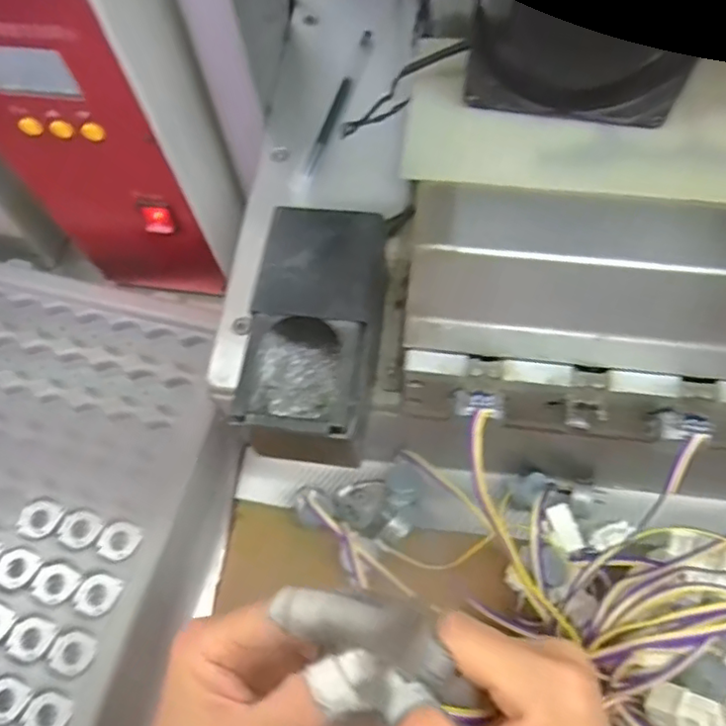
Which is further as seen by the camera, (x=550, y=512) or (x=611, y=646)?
(x=550, y=512)

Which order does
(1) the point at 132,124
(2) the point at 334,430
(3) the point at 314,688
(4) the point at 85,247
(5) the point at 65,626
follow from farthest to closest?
1. (4) the point at 85,247
2. (5) the point at 65,626
3. (1) the point at 132,124
4. (2) the point at 334,430
5. (3) the point at 314,688

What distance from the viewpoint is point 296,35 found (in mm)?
444

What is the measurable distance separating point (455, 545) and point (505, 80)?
10.54 inches

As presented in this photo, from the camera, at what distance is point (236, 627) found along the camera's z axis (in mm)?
229

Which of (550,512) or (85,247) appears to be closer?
(550,512)

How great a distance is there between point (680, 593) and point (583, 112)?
9.25 inches

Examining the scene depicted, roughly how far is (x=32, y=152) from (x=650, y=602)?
1.486 ft

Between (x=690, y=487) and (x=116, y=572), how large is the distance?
40.5cm

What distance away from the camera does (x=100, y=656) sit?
1.257ft

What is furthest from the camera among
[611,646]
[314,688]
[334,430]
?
[611,646]

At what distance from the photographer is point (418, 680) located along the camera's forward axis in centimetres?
21.2

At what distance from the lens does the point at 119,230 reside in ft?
1.533

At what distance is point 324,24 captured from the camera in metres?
0.445

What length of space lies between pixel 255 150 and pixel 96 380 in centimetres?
22.1

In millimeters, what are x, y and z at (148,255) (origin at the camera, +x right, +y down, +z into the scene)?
(-178, -89, 505)

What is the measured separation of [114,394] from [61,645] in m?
0.177

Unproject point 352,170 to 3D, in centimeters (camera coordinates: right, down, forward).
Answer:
(-0.7, -12.1, 38.2)

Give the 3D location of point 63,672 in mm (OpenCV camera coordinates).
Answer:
(-189, 195, 383)

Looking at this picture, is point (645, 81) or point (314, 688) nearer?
point (314, 688)

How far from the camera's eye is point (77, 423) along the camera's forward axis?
463 mm

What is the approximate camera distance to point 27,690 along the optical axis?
0.380 m

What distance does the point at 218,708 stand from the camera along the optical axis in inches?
8.44
